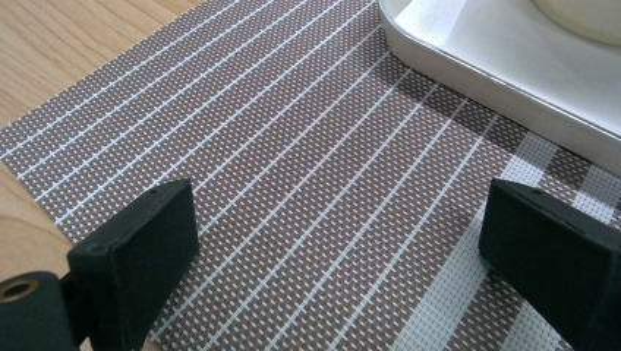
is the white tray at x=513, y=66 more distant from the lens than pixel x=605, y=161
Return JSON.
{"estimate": true}
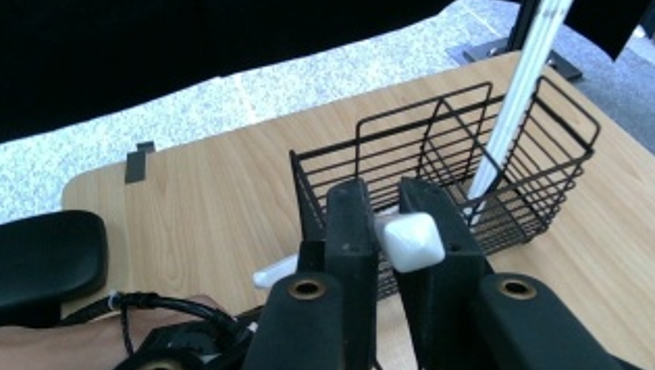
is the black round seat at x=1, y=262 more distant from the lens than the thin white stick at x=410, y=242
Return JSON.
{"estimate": true}
